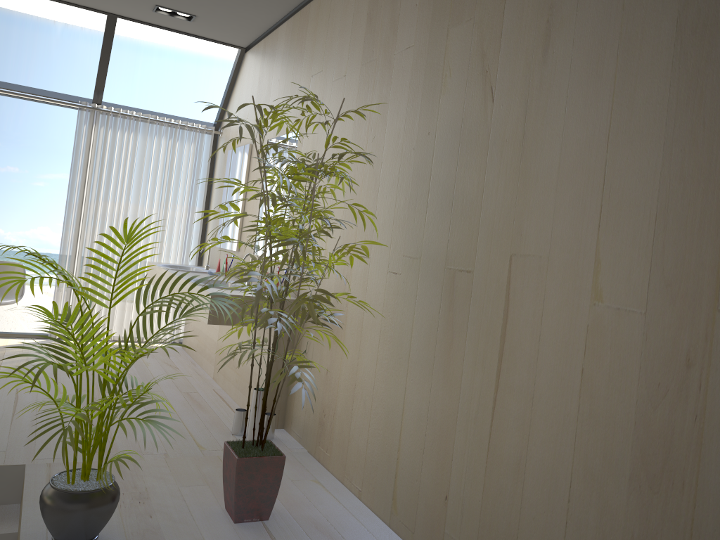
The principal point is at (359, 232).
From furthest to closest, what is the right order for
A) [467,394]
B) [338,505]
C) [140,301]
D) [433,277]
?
1. [140,301]
2. [338,505]
3. [433,277]
4. [467,394]

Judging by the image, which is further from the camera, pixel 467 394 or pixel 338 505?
pixel 338 505

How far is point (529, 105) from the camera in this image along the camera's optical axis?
2111 mm

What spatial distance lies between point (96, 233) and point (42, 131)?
34.7 ft

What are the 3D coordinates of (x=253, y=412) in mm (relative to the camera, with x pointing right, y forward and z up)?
(-579, 3381, -976)

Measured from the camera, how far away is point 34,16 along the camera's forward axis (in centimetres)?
1436

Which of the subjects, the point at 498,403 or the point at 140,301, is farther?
the point at 140,301

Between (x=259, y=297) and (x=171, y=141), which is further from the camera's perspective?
(x=171, y=141)

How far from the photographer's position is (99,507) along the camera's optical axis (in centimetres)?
209

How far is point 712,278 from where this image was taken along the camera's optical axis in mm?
1466

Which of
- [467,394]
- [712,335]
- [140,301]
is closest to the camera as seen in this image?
[712,335]

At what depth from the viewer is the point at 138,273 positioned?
2199 millimetres

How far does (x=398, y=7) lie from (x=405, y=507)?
2265mm

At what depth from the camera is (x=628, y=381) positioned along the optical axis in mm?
1635

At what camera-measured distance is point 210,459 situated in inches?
121

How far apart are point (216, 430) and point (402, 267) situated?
1.61 meters

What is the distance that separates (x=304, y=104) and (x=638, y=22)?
257 centimetres

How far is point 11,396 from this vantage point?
146 inches

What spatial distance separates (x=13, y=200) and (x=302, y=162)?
46.2ft

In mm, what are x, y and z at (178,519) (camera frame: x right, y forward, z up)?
(-700, 2405, -1110)

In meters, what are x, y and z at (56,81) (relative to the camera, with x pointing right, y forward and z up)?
(-7.12, 14.60, 3.54)

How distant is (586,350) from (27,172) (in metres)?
15.2

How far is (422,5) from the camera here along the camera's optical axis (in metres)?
2.83
